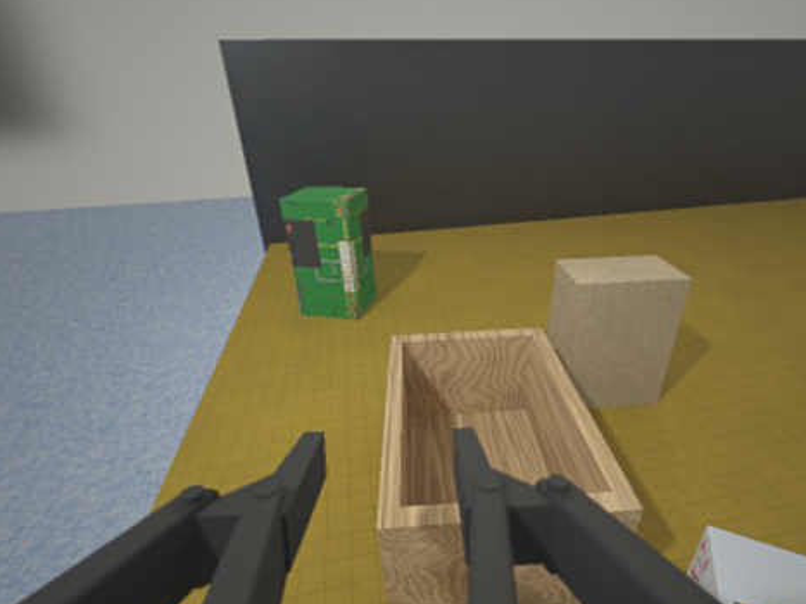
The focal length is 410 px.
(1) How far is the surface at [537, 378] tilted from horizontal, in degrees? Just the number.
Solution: 90
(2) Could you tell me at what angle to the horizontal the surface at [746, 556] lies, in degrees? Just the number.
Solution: 0
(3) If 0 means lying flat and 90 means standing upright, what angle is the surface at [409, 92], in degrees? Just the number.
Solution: 90
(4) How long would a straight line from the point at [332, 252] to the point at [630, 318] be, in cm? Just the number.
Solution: 28.9
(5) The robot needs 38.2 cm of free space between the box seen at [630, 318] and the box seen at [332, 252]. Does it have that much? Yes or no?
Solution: No
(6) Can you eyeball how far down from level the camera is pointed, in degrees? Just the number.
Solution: 28
